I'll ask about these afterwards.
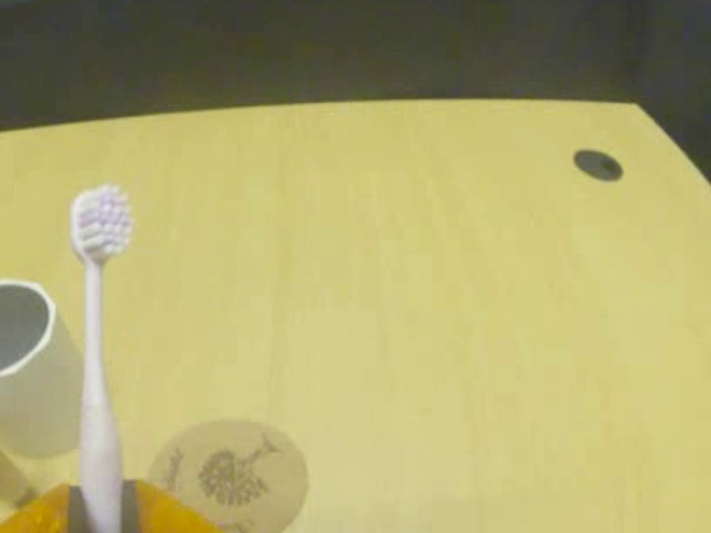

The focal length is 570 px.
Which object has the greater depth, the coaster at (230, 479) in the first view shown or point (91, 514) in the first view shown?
the coaster at (230, 479) in the first view shown
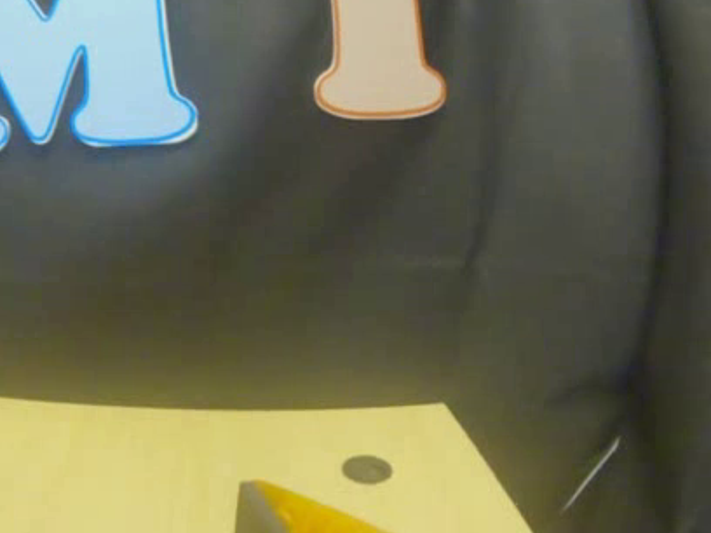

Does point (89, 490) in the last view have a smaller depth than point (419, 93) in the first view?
yes
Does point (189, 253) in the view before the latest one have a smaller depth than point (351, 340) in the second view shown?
yes
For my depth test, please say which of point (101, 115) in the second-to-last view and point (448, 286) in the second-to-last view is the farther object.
point (101, 115) in the second-to-last view
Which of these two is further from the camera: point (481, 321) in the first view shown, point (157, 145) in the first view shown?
point (157, 145) in the first view shown
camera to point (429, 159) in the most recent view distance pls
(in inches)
24.2 inches
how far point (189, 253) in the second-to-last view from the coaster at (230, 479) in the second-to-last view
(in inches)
9.4 inches
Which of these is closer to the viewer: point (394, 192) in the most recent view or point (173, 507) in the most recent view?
point (173, 507) in the most recent view
